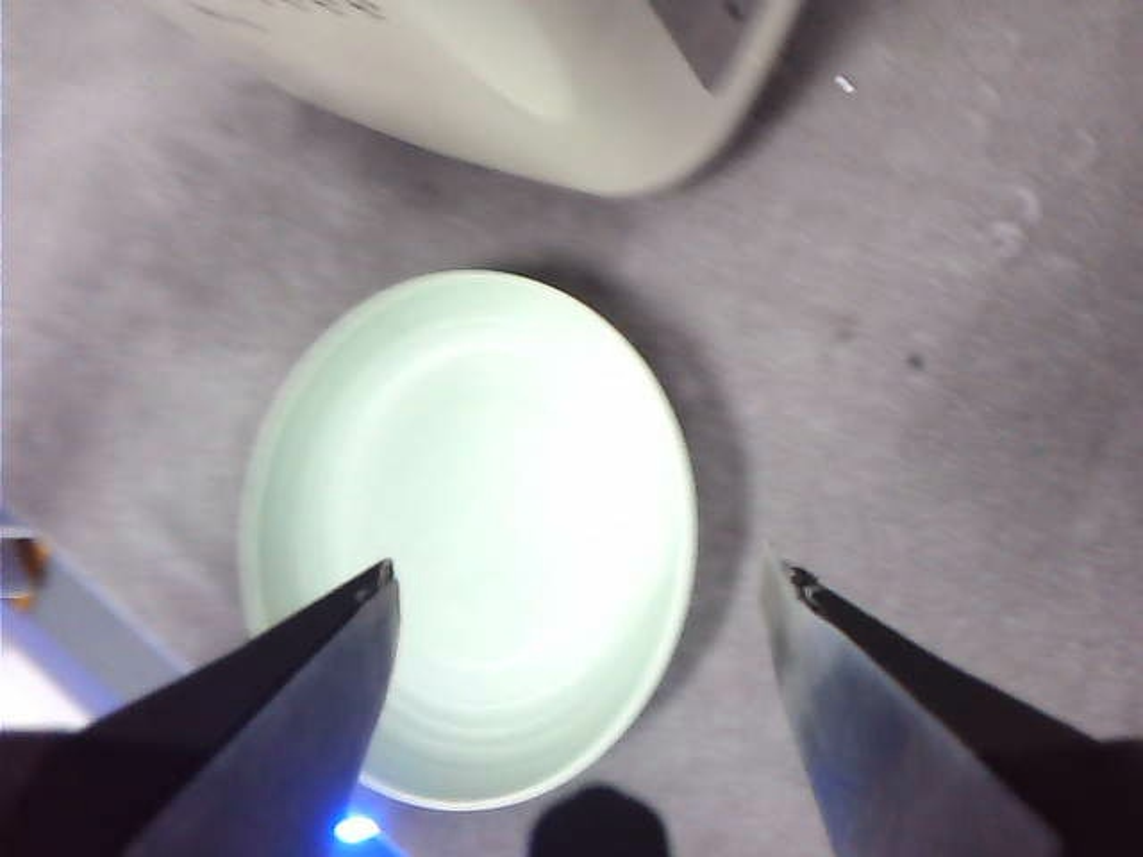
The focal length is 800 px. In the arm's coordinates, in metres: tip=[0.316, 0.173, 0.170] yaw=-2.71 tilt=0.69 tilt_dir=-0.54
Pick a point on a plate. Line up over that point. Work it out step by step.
Plate: pixel (467, 518)
Where the gripper would land: (774, 581)
Error right in the picture ≈ -0.120 m
Error up in the picture ≈ 0.023 m
Picture right, in the arm's axes = (cos(yaw), sin(yaw)) = (cos(-2.71), sin(-2.71)) = (-0.908, -0.418)
Picture up, in the arm's axes = (-sin(yaw), cos(yaw)) = (0.418, -0.908)
Move = error right * picture right + error up * picture up = -0.120 * (-0.908, -0.418) + 0.023 * (0.418, -0.908) = (0.119, 0.029) m
New position = tip + move = (0.316, 0.173) + (0.119, 0.029) = (0.435, 0.202) m
Distance to move = sqrt(0.119^2 + 0.029^2) = 0.122 m
Lined up to begin with (within 0.02 m)? 0.122 >= 0.02, so no
